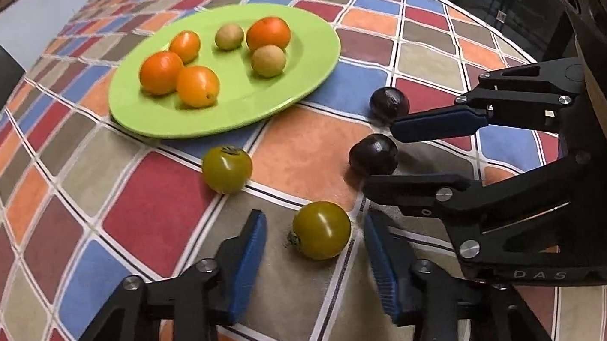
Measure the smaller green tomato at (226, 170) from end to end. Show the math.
Real size ≈ 2.6 cm
Opposite edges: (226, 145), (226, 194)
Apparent size = 194 - 145 = 49 px
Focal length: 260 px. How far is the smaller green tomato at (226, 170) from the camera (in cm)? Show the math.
Distance from the camera = focal length × real size / apparent size = 260 × 2.6 / 49 = 13.8 cm
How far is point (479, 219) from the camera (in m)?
0.080
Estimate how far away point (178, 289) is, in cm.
6.3
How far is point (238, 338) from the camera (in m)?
0.095
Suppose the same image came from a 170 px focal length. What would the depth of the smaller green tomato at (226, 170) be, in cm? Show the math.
Distance from the camera = focal length × real size / apparent size = 170 × 2.6 / 49 = 9.0 cm
